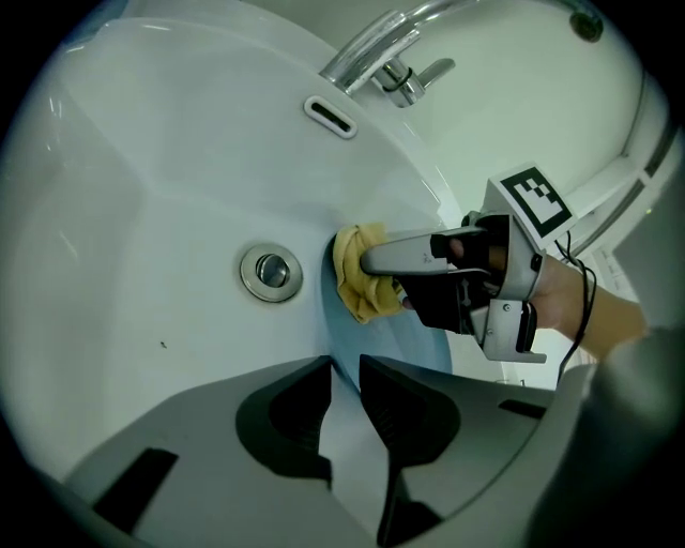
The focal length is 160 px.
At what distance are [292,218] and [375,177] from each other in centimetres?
10.7

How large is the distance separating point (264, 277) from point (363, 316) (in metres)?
0.103

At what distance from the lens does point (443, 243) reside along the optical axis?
106 millimetres

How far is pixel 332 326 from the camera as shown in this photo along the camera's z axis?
0.523ft

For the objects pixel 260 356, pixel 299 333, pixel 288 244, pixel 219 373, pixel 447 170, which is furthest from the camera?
pixel 447 170

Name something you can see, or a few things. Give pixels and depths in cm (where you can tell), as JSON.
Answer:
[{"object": "cloth", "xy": [359, 284], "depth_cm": 16.0}, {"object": "drain", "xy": [270, 272], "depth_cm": 14.4}, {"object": "plate", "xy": [432, 345]}]

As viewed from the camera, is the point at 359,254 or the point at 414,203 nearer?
the point at 359,254

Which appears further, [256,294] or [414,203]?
[414,203]

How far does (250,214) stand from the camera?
0.143 metres

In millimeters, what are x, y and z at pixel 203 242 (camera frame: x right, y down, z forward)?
(-117, -27, 109)

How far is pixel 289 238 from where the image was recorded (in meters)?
0.171

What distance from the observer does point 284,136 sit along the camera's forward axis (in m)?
0.107

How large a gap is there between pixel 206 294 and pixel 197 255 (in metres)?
0.033

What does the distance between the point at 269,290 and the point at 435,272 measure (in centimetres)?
13.9

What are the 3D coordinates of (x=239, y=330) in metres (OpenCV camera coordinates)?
(-0.081, 0.043, 0.109)

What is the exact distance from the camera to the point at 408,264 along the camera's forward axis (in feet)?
0.401

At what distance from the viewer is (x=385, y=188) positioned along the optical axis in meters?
0.187

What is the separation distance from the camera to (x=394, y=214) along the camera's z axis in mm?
226
